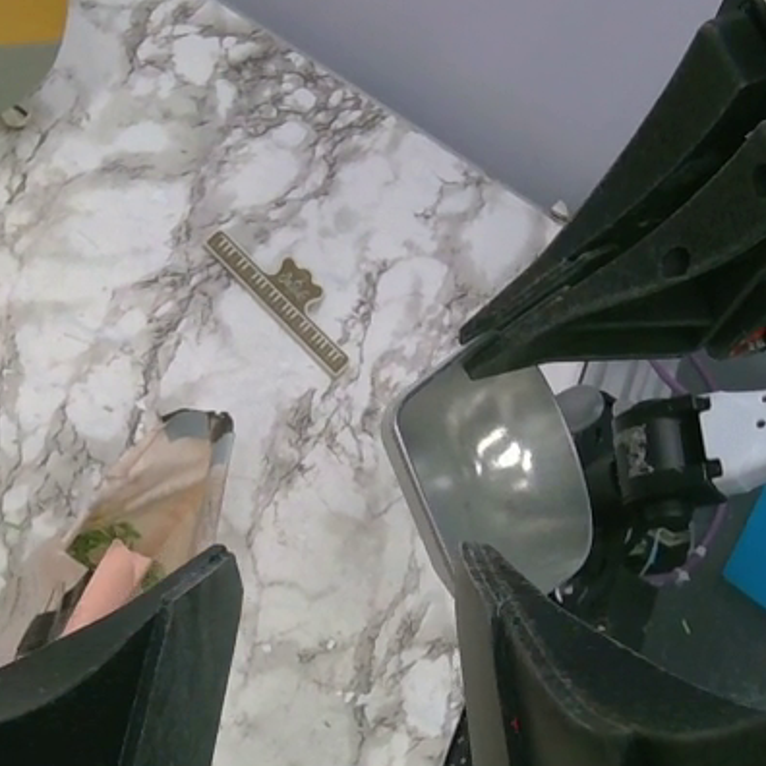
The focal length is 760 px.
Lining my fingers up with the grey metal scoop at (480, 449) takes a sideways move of 0.042 m right.
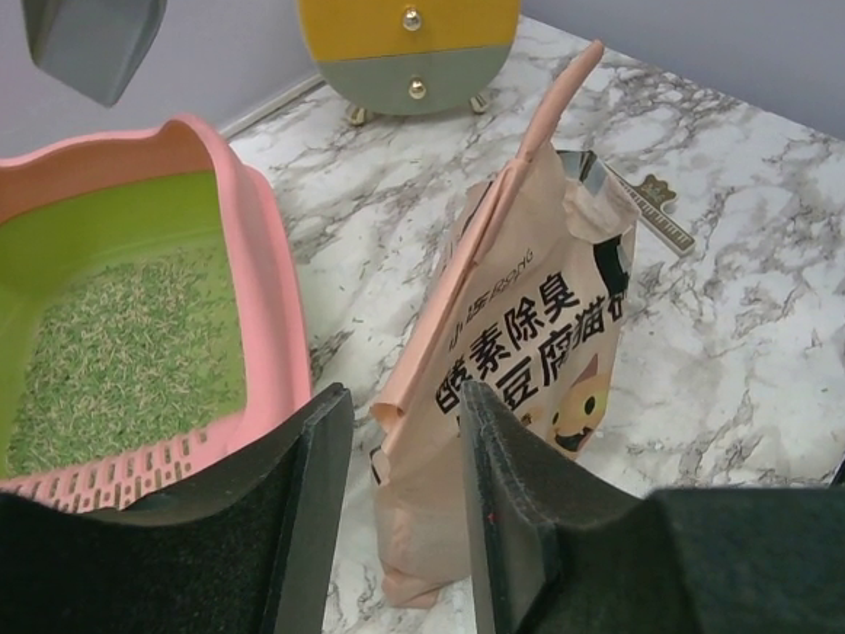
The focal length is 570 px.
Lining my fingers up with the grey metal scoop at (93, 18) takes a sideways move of 0.199 m left.
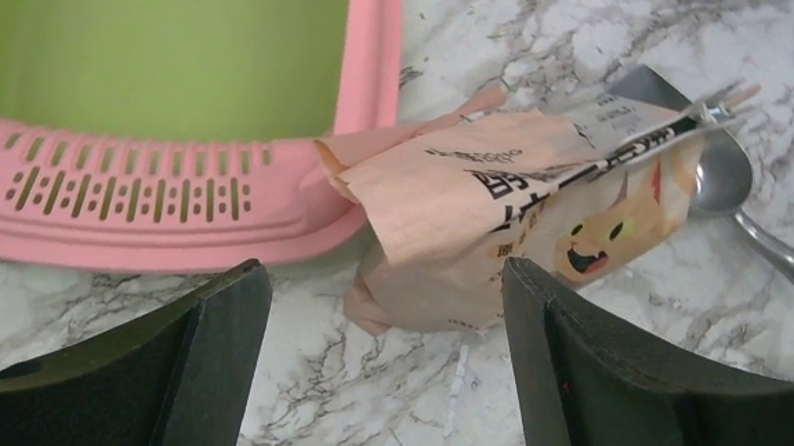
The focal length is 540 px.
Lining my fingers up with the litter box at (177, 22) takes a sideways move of 0.166 m left.
